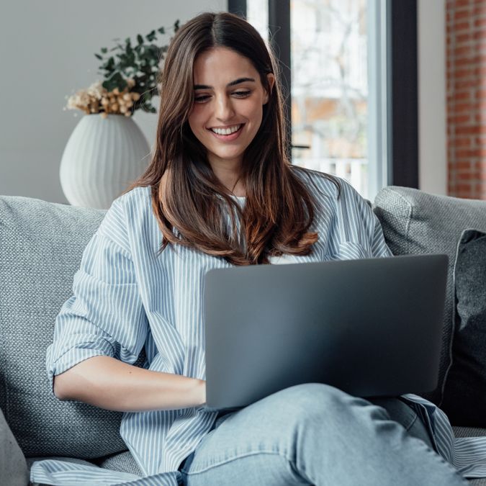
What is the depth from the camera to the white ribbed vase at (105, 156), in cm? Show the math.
Edges: (103, 114), (103, 210)
Real span across the line of sight ≈ 28.4 cm
Span in the image = 210 - 114 = 96 px
Focal length ≈ 820 px
Depth = focal length × real span / span in the image = 820 × 28.4 / 96 = 242.6 cm
